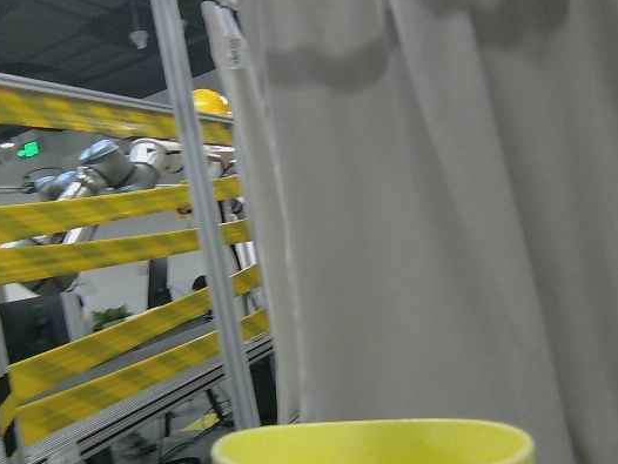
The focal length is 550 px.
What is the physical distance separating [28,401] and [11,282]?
0.290m

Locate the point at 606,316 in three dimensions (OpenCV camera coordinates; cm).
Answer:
(38.6, 11.0, 69.4)

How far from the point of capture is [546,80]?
73.0 cm

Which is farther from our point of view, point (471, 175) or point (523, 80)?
point (523, 80)

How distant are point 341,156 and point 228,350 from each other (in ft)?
1.290

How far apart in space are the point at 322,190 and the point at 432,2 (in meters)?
0.309

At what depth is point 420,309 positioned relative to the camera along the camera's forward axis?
807 mm

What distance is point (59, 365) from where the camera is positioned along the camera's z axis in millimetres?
1415

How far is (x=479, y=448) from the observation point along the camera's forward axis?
0.440ft

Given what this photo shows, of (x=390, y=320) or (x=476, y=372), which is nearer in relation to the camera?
(x=476, y=372)

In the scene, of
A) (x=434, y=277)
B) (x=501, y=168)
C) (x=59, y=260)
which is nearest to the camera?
(x=501, y=168)

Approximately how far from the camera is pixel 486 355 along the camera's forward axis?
0.750 metres

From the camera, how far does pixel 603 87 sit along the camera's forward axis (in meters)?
0.674

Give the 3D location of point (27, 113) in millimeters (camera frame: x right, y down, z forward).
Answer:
(-746, -315, 1474)

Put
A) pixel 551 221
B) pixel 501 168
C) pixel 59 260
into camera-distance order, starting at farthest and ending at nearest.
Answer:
pixel 59 260, pixel 551 221, pixel 501 168

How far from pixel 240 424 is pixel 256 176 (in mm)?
474

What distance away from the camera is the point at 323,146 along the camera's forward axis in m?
0.854

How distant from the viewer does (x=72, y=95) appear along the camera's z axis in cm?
160.2

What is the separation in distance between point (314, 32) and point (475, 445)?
803 millimetres

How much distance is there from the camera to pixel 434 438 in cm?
14.4

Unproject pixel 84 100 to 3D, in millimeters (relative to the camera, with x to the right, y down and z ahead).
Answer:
(-665, -389, 1642)

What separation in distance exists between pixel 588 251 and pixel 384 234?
0.282 m

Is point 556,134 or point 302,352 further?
point 302,352
